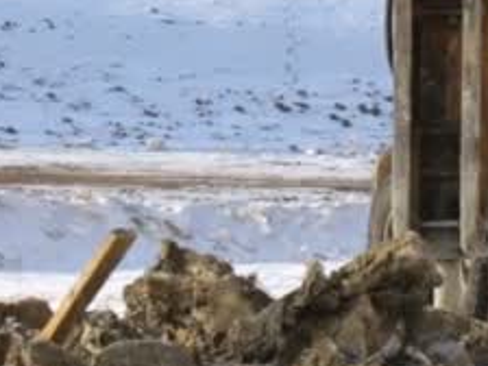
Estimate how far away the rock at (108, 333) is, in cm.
1328.9
